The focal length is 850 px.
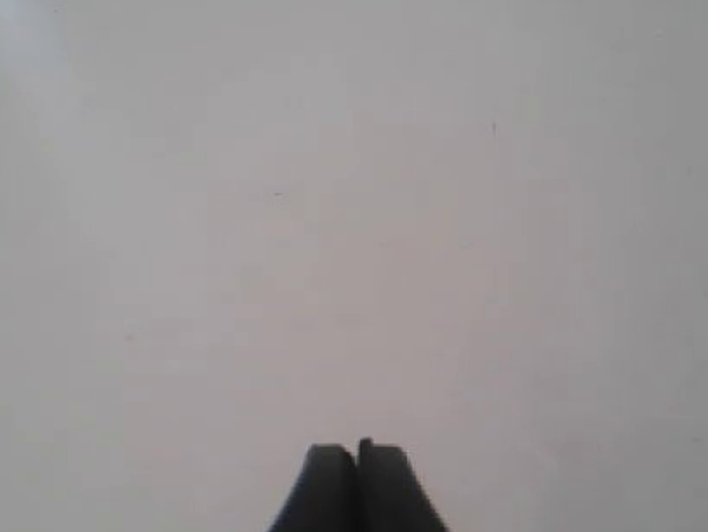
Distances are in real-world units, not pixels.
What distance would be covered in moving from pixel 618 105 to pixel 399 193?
9.2cm

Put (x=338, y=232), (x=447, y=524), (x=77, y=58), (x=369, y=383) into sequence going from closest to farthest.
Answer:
1. (x=447, y=524)
2. (x=369, y=383)
3. (x=338, y=232)
4. (x=77, y=58)

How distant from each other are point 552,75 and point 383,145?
0.248 feet

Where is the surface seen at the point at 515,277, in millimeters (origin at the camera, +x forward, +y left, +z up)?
(278, -52, -4)

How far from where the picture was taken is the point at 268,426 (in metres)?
0.251

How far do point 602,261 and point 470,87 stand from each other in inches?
4.14

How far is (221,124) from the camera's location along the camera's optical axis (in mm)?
353

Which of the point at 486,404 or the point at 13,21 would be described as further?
the point at 13,21

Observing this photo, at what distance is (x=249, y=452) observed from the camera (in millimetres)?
246

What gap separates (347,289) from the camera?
11.14 inches

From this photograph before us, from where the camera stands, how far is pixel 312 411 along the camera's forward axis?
253 mm

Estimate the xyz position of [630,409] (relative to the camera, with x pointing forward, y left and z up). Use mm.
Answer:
(240, -77, -40)

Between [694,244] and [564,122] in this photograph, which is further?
[564,122]

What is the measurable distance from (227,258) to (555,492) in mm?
137

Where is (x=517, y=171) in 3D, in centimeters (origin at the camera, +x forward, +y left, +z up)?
(31.1, -5.9, 3.4)

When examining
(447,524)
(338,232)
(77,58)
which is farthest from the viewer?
(77,58)

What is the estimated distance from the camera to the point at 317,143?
1.106 feet

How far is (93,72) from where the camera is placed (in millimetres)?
393

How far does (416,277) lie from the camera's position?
28.3 centimetres

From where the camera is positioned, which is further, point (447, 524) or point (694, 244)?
point (694, 244)

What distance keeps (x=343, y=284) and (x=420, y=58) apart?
0.422 ft

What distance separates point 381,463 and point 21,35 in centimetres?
38.2

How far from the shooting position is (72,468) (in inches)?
9.86
